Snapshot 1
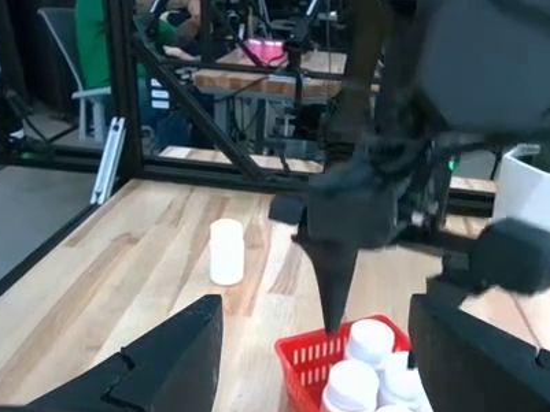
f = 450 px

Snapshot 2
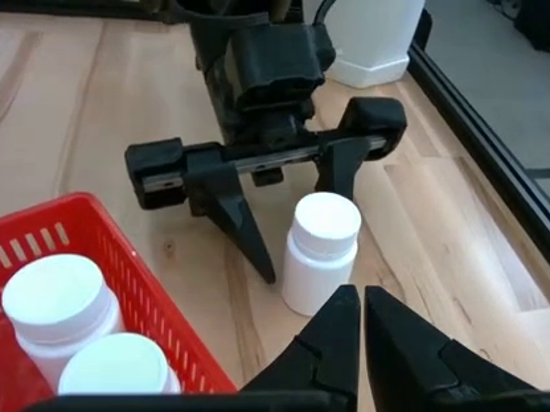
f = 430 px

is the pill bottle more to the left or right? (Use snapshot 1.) Right
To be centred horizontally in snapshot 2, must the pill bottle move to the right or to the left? Right
